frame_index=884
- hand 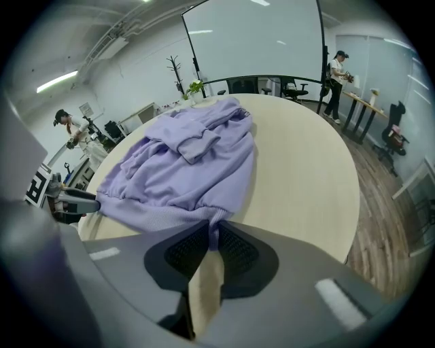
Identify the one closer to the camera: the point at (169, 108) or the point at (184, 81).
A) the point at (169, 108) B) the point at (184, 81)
B
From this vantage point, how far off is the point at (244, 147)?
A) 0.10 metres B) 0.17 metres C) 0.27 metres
B
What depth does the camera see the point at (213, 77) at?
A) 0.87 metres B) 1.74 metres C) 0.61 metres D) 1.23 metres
A
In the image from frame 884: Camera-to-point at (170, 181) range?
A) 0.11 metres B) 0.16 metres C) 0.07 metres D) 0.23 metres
B
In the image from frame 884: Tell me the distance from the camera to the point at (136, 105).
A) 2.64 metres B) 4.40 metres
A
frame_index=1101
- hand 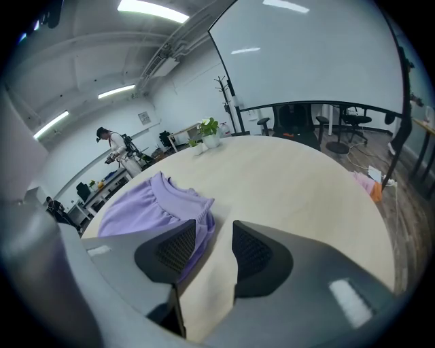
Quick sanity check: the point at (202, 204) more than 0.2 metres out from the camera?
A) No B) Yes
A
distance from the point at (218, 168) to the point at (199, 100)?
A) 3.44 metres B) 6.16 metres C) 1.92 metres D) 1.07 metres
A
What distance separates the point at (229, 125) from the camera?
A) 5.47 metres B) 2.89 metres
B
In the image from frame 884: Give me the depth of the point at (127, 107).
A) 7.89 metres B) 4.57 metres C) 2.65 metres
C
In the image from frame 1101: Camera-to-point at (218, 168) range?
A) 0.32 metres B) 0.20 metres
A
